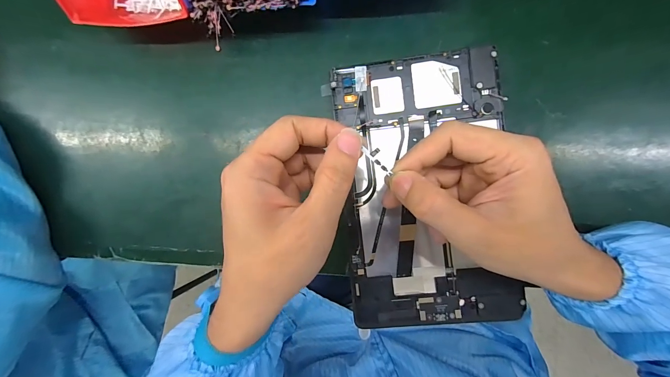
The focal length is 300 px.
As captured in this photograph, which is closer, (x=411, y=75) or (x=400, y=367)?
(x=411, y=75)

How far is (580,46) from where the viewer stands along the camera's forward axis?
283 millimetres

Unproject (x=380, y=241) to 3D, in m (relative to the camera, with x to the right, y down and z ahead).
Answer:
(0.043, 0.050, 0.281)

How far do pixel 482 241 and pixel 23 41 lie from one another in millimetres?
489

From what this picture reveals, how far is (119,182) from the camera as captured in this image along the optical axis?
333 mm

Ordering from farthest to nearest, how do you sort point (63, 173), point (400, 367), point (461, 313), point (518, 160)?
point (63, 173)
point (400, 367)
point (461, 313)
point (518, 160)

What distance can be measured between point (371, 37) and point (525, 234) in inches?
9.40

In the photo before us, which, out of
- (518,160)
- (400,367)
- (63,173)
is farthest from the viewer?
(63,173)

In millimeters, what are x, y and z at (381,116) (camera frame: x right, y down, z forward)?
(43, -67, 279)

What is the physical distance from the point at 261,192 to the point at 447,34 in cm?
25.6

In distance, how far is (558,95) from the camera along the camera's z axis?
11.25 inches

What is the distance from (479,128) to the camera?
169 millimetres

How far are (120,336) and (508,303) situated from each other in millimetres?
594

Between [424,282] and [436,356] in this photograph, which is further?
[436,356]

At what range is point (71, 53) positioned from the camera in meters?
0.327

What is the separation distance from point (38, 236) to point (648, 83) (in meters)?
0.618

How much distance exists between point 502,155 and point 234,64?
0.881 feet

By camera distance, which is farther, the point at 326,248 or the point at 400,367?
the point at 400,367

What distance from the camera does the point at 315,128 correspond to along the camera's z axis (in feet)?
0.586

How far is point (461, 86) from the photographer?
10.68 inches

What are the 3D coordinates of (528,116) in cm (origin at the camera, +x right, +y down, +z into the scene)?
(18.9, -7.0, 29.3)

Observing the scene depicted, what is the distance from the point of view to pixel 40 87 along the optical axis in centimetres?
33.2

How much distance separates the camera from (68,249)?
0.341 m
